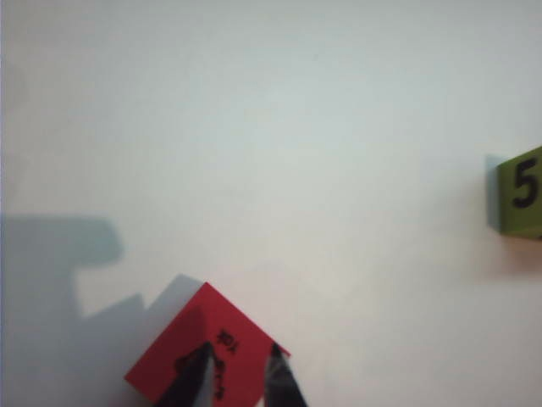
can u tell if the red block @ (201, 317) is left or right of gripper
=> left
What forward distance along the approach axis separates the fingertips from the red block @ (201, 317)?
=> 5.6 cm
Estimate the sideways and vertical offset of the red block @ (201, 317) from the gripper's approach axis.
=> left by 2.4 cm; down by 4.3 cm
